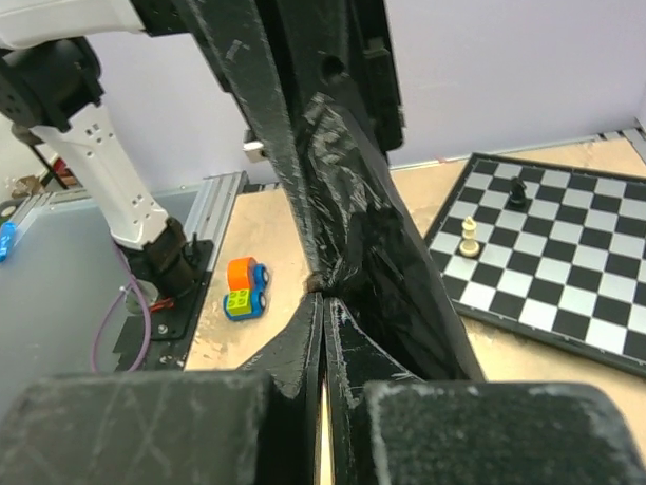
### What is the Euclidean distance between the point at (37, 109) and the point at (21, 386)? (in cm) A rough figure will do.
47 cm

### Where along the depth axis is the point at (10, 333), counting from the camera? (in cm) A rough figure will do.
72 cm

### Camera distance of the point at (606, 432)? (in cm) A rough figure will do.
3 cm

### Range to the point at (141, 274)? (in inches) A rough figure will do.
24 in

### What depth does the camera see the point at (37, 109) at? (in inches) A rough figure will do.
16 in

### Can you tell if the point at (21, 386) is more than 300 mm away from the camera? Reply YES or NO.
YES

